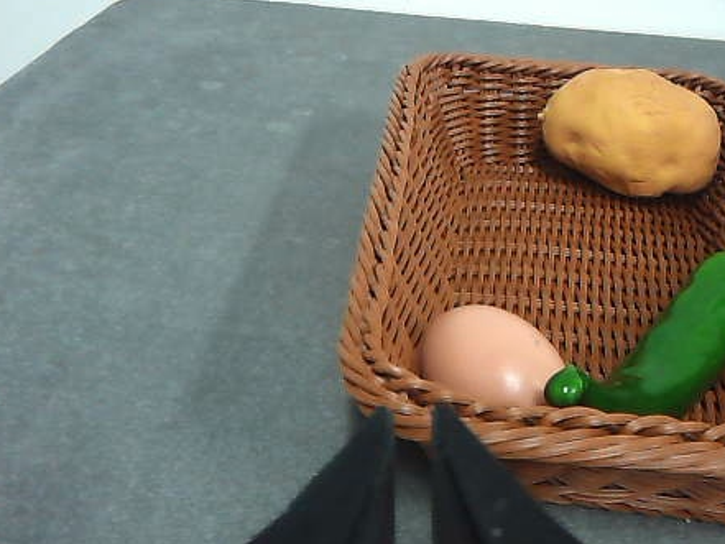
depth to the surface at (587,350) ... 0.30 m
depth at the surface at (579,309) ... 0.32 m
the surface at (628,10) distance from the surface at (188,178) ... 0.47 m
